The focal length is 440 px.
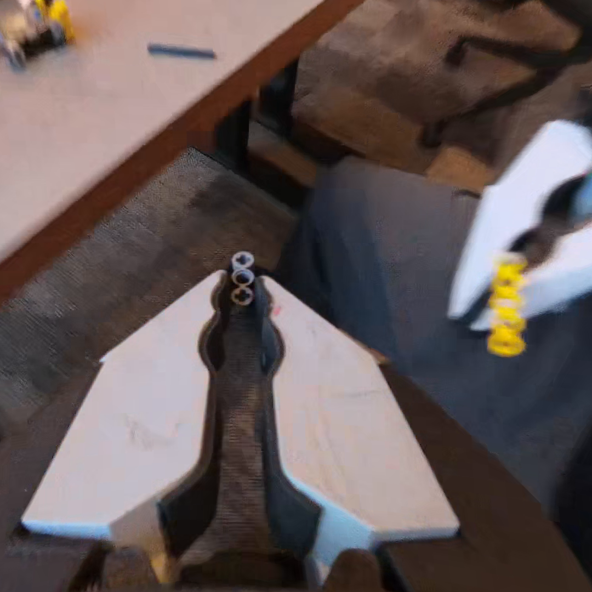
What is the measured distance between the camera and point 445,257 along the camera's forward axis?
0.392 meters

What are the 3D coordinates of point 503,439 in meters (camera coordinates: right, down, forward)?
(0.138, 0.100, 0.316)

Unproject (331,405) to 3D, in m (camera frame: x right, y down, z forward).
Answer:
(0.006, 0.022, 0.085)

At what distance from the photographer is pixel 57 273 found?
3.127ft

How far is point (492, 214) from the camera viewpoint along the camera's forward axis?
20.4 cm

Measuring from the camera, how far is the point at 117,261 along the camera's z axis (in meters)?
0.993

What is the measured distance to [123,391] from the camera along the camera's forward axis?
0.271ft

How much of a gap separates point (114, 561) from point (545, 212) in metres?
0.214

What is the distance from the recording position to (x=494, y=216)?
203mm

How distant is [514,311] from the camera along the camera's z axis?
0.164 m

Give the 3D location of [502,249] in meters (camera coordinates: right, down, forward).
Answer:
(0.082, -0.018, 0.195)

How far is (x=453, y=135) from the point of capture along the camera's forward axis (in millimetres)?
1348

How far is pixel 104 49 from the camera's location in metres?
0.305
